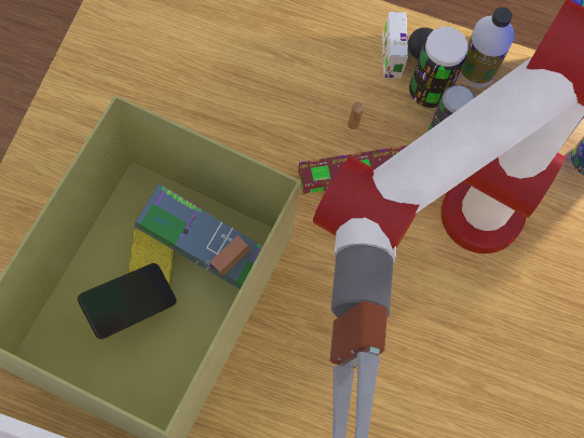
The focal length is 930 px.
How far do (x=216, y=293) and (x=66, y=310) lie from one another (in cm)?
23.7

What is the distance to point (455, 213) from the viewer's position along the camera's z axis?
1.51 metres

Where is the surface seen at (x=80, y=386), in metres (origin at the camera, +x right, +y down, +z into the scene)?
(-0.324, 0.257, 1.405)

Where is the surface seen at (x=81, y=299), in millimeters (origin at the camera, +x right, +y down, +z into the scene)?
(-305, 116, 1335)

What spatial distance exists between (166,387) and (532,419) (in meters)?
0.57

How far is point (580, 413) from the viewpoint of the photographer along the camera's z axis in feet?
4.72

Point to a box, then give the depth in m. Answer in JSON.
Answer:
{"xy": [394, 44], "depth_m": 1.577}

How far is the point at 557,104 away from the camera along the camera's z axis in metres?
1.14

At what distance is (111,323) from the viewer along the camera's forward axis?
4.426ft

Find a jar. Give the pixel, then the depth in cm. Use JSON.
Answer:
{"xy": [438, 66], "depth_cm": 149.6}

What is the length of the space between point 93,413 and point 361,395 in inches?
19.19

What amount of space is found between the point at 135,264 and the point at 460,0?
1.65 meters

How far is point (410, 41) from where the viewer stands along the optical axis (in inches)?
63.86

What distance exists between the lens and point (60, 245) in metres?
1.40

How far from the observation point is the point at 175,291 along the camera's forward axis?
57.85 inches

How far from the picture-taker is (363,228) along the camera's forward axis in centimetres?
118.0

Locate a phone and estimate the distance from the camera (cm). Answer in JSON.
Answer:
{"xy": [126, 300], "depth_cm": 137.9}
